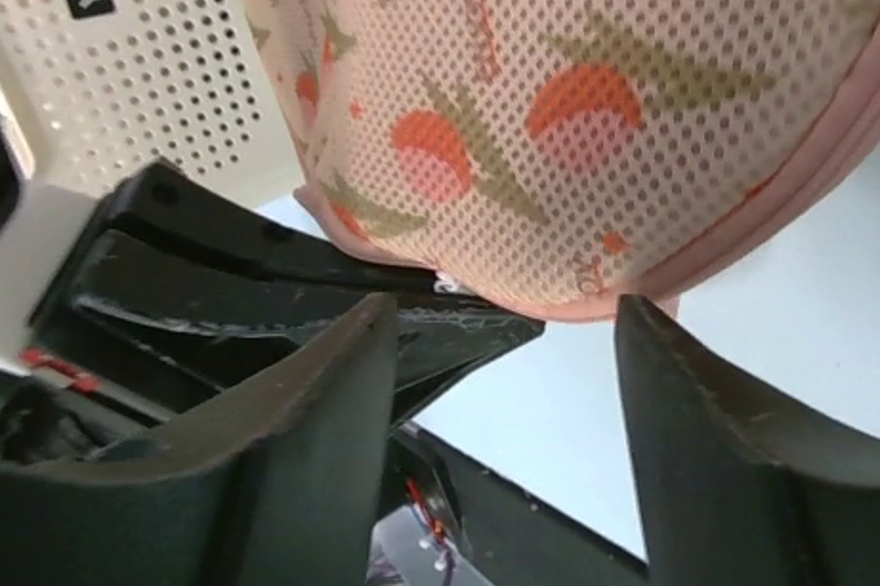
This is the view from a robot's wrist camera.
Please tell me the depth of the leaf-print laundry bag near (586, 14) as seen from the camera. Approximately 144 mm.
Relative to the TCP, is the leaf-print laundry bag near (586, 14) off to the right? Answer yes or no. Yes.
